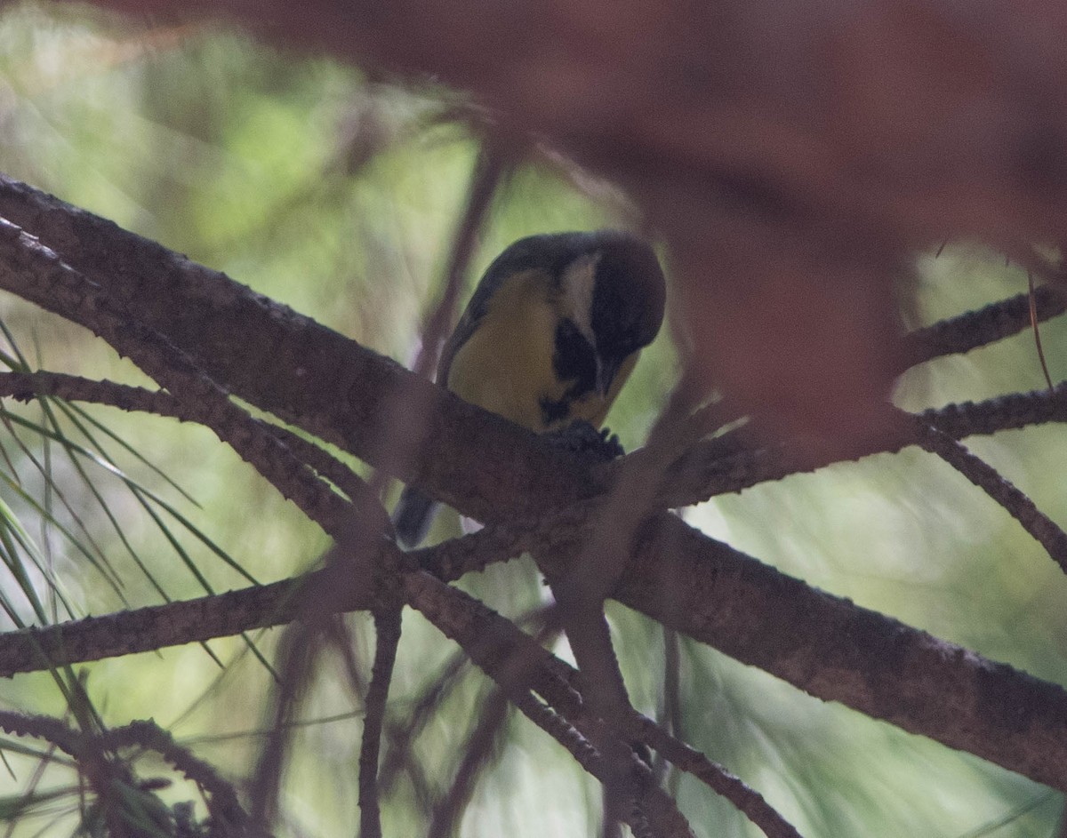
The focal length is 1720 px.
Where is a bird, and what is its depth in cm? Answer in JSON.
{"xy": [549, 338], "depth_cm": 48.5}
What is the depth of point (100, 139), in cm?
36.7
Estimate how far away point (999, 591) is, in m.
0.400
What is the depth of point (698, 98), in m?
0.231
